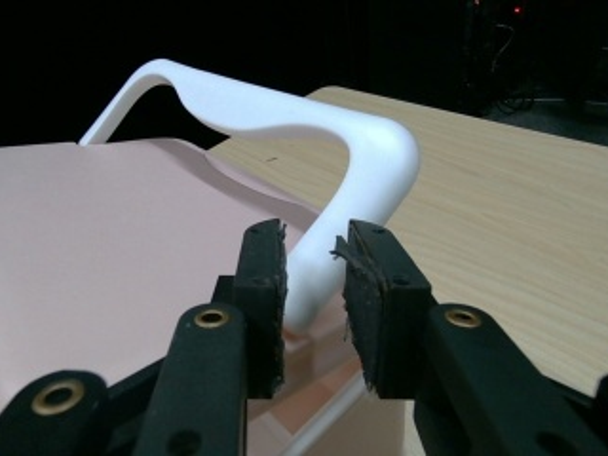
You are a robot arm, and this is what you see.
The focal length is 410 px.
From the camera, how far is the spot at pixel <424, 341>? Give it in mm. The spot at pixel <424, 341> sits about 73 millimeters away.
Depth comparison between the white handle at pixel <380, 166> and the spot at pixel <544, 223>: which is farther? The spot at pixel <544, 223> lies farther out.
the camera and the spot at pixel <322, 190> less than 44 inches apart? yes
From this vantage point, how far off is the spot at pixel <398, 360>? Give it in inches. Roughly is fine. It's 3 inches away.
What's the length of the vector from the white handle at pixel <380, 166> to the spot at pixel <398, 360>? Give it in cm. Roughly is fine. Approximately 6 centimeters.
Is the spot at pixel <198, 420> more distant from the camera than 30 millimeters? yes
